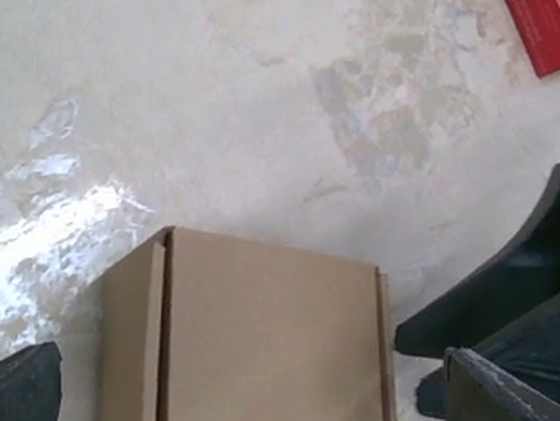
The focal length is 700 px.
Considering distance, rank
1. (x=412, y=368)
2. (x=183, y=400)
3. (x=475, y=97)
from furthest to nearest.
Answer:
(x=475, y=97) → (x=412, y=368) → (x=183, y=400)

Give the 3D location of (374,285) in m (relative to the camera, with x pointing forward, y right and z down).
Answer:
(0.312, 0.043, 0.034)

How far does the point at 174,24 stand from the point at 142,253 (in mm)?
150

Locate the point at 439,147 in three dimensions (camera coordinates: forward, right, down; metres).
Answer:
(0.458, 0.104, -0.041)

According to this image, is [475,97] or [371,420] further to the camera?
[475,97]

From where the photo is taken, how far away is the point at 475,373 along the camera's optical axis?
0.122 meters

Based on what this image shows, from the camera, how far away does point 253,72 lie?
0.386m

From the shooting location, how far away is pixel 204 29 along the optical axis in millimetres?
375

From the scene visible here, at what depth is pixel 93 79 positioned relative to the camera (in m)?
0.331

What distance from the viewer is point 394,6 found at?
0.472 meters

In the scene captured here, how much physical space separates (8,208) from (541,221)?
238mm

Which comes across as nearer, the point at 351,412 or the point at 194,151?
the point at 351,412

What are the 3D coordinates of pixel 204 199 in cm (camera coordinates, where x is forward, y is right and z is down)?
(34.7, -3.7, -0.5)

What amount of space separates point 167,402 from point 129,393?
0.019 metres

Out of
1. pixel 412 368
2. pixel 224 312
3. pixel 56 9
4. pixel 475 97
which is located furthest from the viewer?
pixel 475 97

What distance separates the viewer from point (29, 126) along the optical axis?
1.006 ft

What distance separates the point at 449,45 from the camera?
19.48 inches

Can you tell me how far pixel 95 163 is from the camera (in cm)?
31.9

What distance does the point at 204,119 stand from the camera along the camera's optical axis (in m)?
0.360

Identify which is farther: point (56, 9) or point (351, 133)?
point (351, 133)

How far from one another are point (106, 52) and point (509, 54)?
32.6cm

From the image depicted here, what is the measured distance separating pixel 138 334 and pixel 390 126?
0.241 meters

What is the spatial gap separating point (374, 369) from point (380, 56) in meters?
0.226
